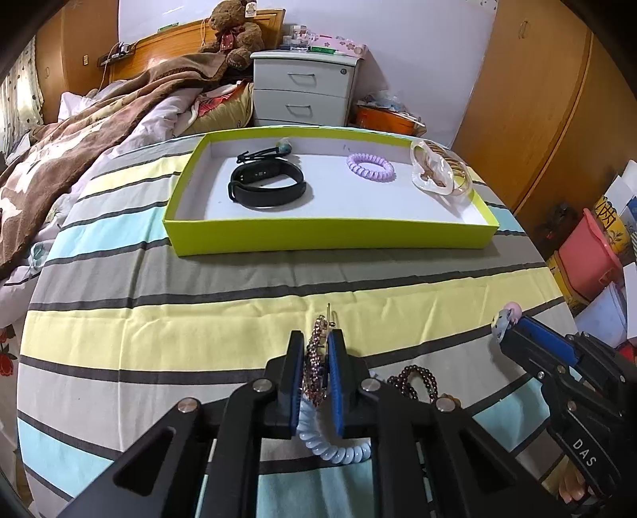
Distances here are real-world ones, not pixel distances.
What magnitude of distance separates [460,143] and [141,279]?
1.43 m

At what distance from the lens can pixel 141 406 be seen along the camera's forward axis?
9.8 centimetres

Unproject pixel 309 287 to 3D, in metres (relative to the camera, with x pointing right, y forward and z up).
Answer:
(-0.004, 0.157, -0.008)

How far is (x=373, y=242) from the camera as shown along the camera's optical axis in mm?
173

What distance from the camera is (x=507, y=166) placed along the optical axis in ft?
1.93

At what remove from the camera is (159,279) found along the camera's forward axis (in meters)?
0.15

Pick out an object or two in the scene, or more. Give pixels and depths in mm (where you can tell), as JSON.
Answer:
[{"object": "purple coil tie", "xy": [370, 166]}, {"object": "light blue coil hair tie", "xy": [339, 450]}, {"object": "white nightstand", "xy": [306, 87], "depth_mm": 728}, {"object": "pink bin", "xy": [589, 259]}, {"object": "sparkly rhinestone hair clip", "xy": [316, 358], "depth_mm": 118}, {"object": "black wristband", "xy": [266, 187]}]

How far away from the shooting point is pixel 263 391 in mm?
75

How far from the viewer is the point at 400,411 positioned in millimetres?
64

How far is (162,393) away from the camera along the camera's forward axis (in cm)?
10.5

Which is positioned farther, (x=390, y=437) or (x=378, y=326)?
(x=378, y=326)

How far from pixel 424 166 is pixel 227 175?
0.21m

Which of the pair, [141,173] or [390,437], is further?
[141,173]

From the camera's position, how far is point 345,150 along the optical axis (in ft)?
0.84

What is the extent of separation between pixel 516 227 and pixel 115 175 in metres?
0.53

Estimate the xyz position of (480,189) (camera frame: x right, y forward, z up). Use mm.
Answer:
(239, 278, 123)

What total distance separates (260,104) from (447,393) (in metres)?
1.07

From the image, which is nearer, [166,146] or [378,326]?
[378,326]
